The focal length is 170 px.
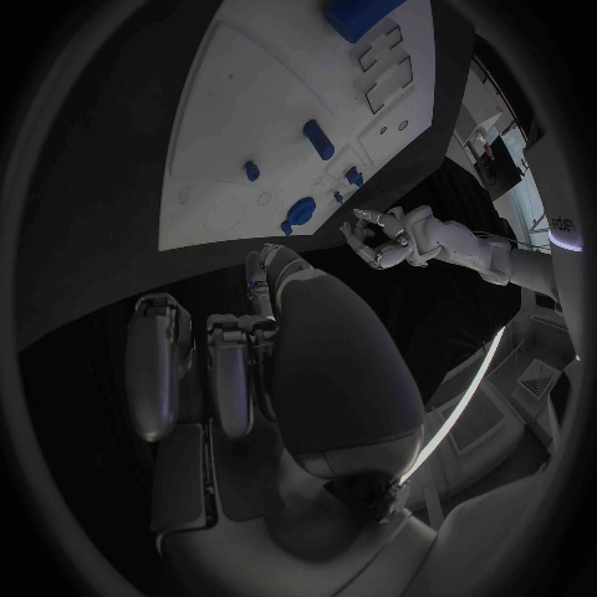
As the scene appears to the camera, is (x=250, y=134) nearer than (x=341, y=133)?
Yes

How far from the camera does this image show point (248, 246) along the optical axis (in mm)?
332

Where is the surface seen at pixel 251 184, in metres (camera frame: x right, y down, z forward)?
(-0.051, -0.108, 0.177)

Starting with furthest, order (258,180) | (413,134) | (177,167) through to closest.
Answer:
1. (413,134)
2. (258,180)
3. (177,167)

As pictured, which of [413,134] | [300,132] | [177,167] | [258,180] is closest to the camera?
[177,167]

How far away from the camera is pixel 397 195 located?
1.826 ft

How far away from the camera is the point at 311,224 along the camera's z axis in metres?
0.405

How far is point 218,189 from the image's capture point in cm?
16.6

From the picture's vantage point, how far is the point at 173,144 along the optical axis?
9.5 cm

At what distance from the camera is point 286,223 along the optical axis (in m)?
0.311

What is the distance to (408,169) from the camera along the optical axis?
1.240 feet

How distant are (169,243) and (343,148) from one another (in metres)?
0.271

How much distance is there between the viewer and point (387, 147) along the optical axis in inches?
9.32

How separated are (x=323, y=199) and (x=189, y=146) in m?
0.280

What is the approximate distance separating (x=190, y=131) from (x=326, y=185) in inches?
9.73

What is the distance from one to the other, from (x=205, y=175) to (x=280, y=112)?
83 millimetres

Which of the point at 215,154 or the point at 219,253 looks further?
the point at 219,253

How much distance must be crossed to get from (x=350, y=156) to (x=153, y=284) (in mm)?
371

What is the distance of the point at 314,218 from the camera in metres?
0.382

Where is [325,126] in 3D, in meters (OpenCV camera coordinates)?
(0.034, -0.154, 0.147)

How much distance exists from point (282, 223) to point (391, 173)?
0.325 meters

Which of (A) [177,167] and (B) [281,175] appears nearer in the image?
(A) [177,167]

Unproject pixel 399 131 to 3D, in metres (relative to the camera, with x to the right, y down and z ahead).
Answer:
(0.183, -0.233, 0.199)
